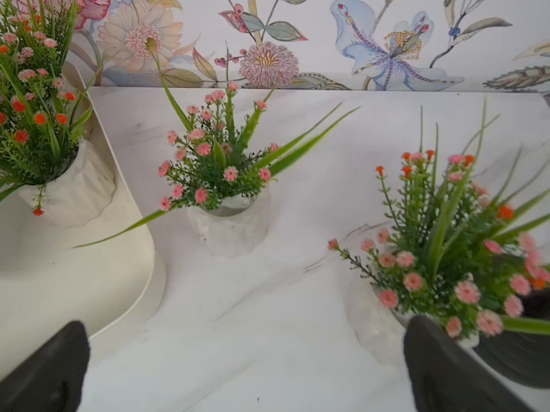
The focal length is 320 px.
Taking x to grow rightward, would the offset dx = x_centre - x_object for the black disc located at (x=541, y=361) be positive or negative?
Negative.
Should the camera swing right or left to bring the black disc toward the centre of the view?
Right.
